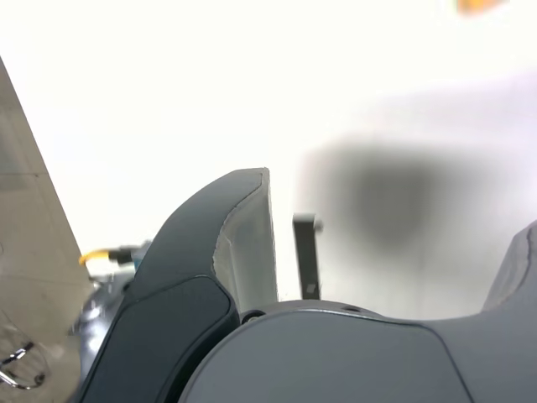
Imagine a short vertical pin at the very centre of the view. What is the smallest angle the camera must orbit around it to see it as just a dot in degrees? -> 30
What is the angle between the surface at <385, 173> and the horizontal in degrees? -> 0
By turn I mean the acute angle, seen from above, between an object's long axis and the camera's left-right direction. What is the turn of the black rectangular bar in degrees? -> 82
